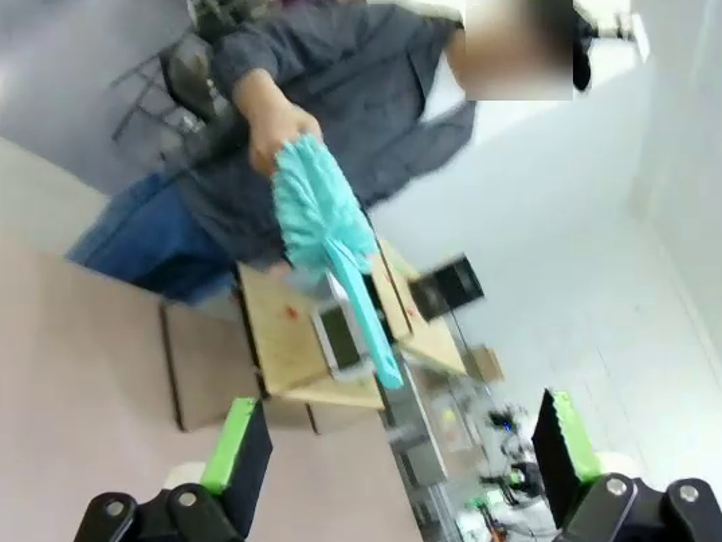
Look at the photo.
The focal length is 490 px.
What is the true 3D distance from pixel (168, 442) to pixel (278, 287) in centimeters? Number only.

29.3

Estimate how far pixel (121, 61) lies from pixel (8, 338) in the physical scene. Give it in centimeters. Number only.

272.9

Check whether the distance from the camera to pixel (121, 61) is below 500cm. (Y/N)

Y

